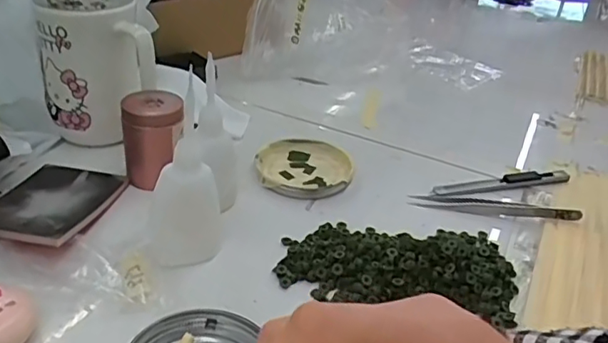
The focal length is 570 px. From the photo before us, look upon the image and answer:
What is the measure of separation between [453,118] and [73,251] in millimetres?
481

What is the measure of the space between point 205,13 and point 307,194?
0.977 ft

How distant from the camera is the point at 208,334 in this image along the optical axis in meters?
0.317

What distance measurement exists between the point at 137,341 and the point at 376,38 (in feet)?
1.660

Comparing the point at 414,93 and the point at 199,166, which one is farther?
the point at 414,93

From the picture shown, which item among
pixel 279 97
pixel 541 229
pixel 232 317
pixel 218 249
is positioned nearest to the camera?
pixel 232 317

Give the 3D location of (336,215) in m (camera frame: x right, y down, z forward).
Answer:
(0.025, 0.033, 0.431)

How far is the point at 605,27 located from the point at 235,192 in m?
0.902

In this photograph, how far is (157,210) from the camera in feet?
1.147

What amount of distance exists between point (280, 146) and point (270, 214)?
8.9 centimetres

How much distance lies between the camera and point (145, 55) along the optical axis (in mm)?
436

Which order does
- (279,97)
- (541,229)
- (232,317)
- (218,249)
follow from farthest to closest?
1. (279,97)
2. (541,229)
3. (218,249)
4. (232,317)

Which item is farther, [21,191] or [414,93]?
[414,93]

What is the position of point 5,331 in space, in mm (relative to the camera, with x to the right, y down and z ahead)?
(-151, 81, 286)

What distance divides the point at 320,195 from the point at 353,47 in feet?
0.972

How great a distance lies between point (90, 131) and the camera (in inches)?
18.18

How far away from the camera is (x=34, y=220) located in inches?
14.25

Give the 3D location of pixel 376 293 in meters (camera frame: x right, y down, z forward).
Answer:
(0.044, 0.074, 0.345)

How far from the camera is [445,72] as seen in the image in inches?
27.43

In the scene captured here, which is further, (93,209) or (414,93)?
(414,93)

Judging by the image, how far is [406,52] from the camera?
2.376 feet

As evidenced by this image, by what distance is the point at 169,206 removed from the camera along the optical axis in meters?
0.349

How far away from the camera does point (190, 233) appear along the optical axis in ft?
1.189
